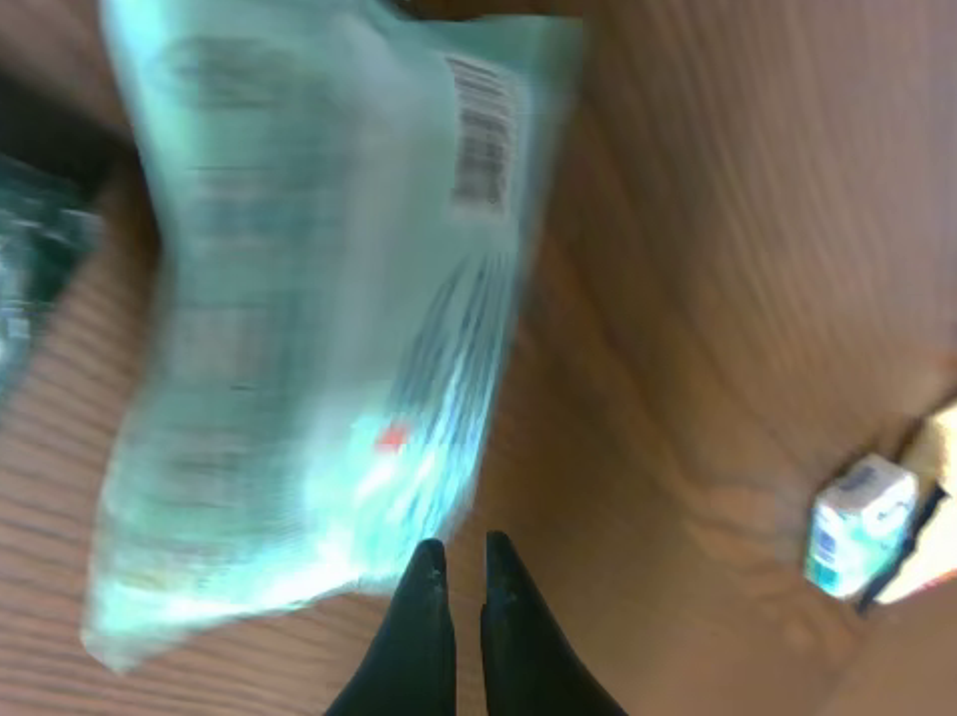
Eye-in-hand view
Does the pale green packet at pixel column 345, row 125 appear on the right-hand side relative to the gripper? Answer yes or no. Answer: No
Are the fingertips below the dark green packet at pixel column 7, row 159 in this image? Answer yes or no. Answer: Yes
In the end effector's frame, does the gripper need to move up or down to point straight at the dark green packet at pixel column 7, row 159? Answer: Up
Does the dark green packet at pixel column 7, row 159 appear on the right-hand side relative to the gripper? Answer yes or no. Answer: No
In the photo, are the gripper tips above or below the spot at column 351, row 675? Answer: Above
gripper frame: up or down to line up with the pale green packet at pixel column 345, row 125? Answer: Up
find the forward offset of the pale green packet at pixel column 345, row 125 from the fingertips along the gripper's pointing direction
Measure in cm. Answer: 4.1cm
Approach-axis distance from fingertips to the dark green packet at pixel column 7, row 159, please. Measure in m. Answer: 0.027m
